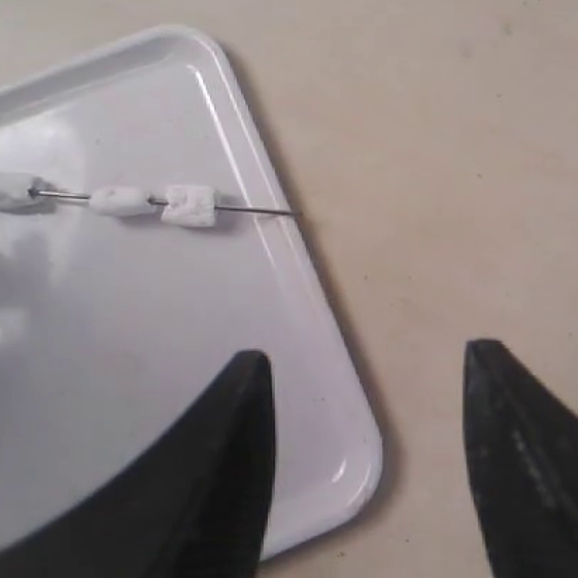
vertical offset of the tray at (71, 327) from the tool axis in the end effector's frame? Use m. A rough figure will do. Down: 0.10 m.
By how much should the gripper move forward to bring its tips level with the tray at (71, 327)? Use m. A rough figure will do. Approx. 0.20 m.
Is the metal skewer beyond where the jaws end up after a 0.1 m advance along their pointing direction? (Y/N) Y.
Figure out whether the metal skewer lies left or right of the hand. Left.
